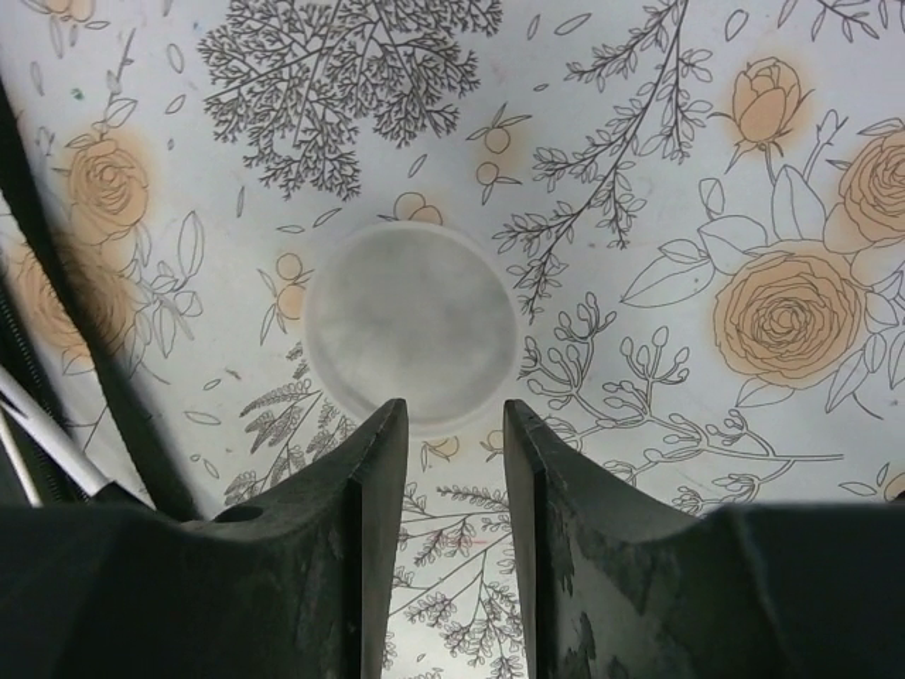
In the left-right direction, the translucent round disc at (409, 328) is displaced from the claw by 13 millimeters to the left.
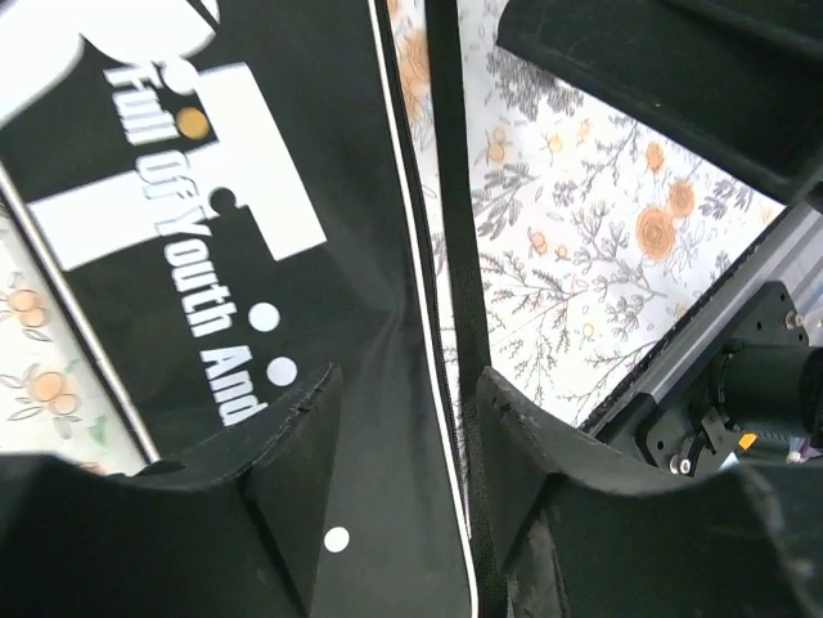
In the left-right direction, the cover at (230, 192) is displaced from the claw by 77 millimeters to the left.
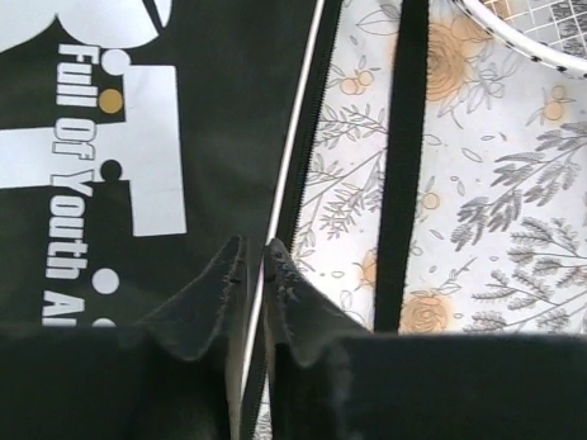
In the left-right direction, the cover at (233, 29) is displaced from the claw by 12 millimeters to the left.
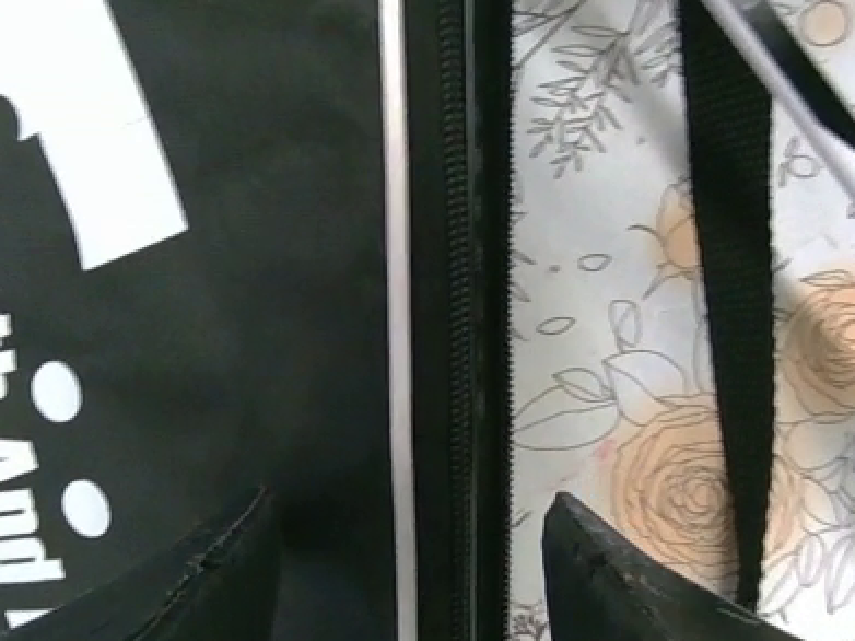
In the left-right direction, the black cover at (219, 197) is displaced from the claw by 32 millimeters to the left.
